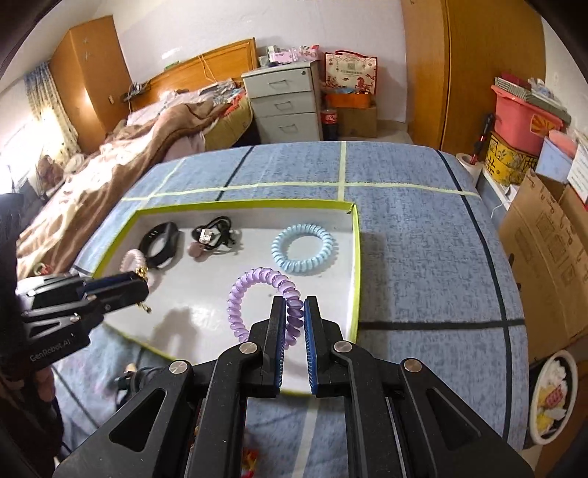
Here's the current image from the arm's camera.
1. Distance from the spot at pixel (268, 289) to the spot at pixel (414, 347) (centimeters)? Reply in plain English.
Just about 12.1 centimetres.
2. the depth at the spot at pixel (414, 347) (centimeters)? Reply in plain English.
About 12.9 centimetres from the camera.
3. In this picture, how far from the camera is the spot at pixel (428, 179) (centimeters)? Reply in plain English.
Depth: 24.0 centimetres.
